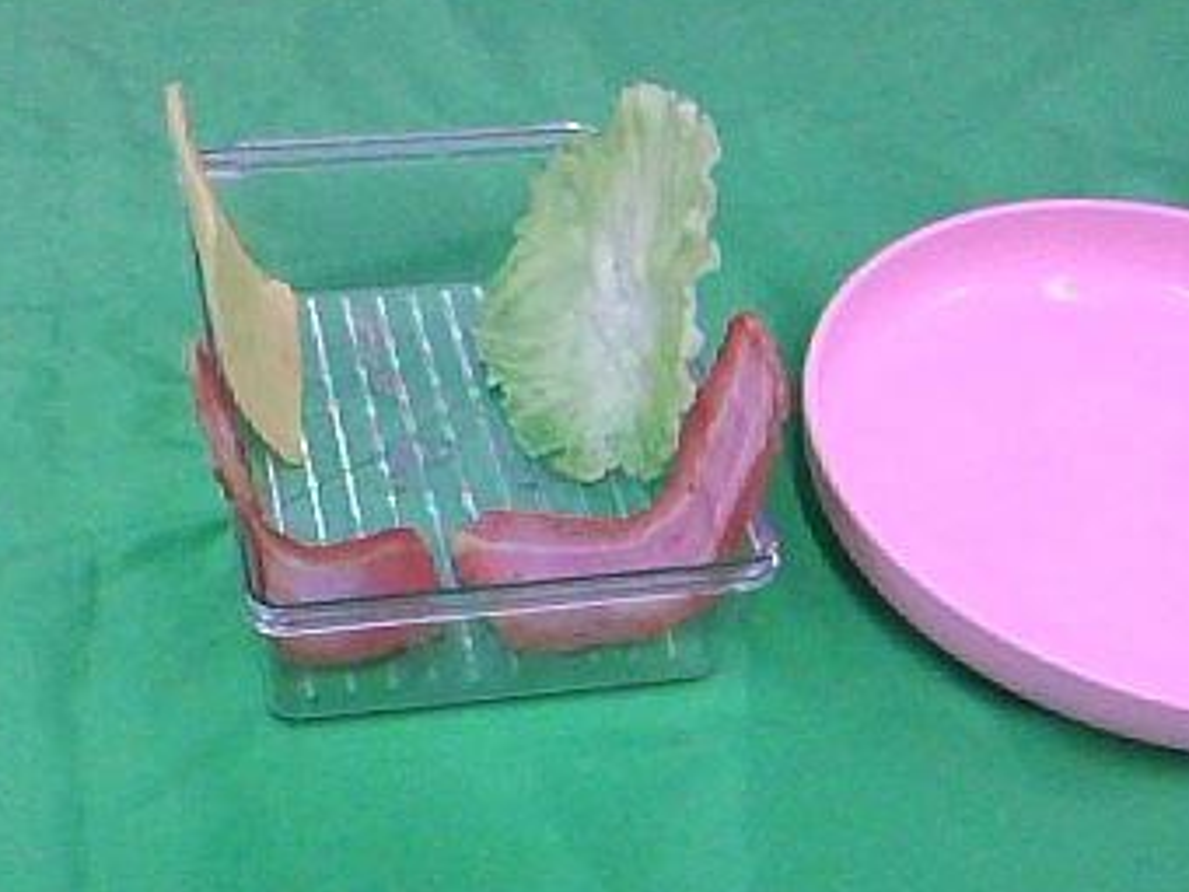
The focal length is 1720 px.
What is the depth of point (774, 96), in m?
0.641
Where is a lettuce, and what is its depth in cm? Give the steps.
Pixel: (589, 334)
Edge pixels: (566, 468), (631, 89)
Apparent size = √((631 - 566)² + (468 - 89)²) = 385 px
True size ≈ 10.7 cm
Distance = focal length × true size / apparent size = 1720 × 10.7 / 385 = 47.8 cm
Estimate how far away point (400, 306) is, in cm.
55.4
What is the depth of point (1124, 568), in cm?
49.1
